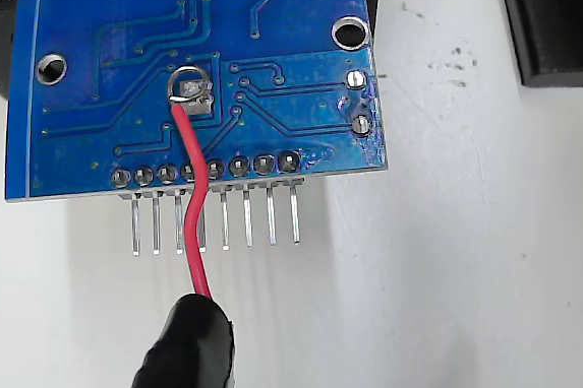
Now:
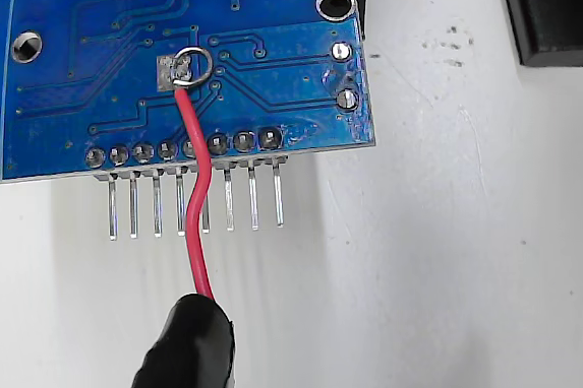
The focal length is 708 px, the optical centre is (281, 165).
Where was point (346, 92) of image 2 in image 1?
[360, 119]
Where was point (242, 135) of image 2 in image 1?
[262, 158]
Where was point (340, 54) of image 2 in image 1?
[355, 82]
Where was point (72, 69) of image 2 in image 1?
[97, 92]
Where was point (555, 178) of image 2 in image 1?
[554, 195]
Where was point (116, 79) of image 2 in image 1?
[140, 103]
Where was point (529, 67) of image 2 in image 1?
[530, 87]
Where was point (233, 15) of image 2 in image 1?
[253, 43]
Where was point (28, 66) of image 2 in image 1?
[53, 88]
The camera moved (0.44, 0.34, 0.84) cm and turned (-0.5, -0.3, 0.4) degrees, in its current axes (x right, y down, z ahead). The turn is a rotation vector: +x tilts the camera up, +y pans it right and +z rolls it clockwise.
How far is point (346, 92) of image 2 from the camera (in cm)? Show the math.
In image 1: (360, 119)
Lens distortion: small
Corrected for the turn = (360, 119) rotated by (0.5, 0.3, -0.4) degrees = (363, 112)
Disparity in y = 112 - 92 = 20 px
Pixels from centre = 112 - 165 = -53 px
Depth = (focal length * move down - pixels from centre * move ahead) / disparity = (708 * 0.34 - (-53) * 0.84) / 20 = (240.72 - (-44.52)) / 20 = 285.24 / 20 = 14.3 cm
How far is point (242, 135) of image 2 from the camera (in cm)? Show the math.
In image 1: (262, 158)
Lens distortion: small
Corrected for the turn = (262, 158) rotated by (0.5, 0.3, -0.4) degrees = (266, 152)
Disparity in x = 266 - 242 = 24 px
Pixels from centre = 266 - 281 = -15 px
Depth = (focal length * move right - pixels from centre * move ahead) / disparity = (708 * 0.44 - (-15) * 0.84) / 24 = (311.52 - (-12.6)) / 24 = 324.12 / 24 = 13.5 cm
